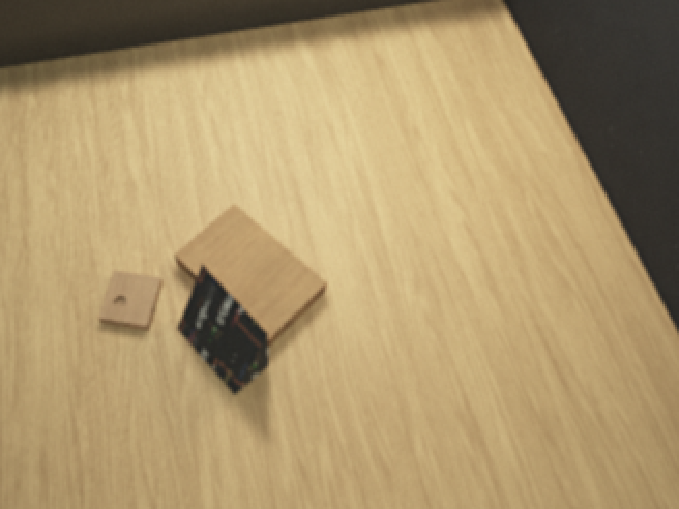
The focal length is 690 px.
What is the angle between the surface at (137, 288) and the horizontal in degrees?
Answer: 1 degree
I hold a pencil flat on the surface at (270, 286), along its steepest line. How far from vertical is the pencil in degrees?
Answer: 90 degrees
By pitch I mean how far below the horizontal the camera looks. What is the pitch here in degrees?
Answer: 63 degrees
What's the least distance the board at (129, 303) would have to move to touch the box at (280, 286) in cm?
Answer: 3.5 centimetres
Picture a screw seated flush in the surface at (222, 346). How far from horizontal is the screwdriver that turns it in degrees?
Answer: 27 degrees
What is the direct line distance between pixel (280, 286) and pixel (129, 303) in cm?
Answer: 22.5 centimetres
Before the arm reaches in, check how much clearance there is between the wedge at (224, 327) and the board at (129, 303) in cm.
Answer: 3.9 centimetres
